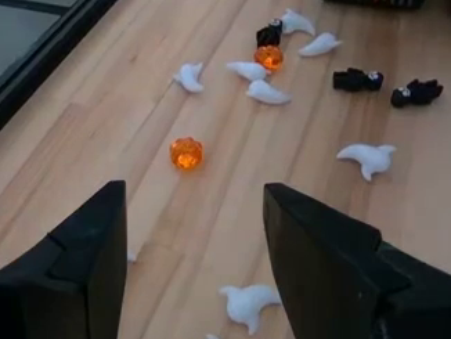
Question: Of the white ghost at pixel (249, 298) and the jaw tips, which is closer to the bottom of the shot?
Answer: the white ghost at pixel (249, 298)

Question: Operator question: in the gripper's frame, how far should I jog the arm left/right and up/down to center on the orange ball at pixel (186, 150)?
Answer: left: 0.1 inches, down: 2.5 inches

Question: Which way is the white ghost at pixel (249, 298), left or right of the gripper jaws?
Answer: right

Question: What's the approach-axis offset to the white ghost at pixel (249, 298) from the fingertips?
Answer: 3.8 inches

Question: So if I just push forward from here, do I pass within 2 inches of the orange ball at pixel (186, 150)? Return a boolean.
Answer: false

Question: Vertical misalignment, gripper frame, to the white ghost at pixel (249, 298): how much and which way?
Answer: down: 4.3 inches

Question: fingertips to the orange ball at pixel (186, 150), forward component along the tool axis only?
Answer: 7.3 inches

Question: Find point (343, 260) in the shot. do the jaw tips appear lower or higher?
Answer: higher

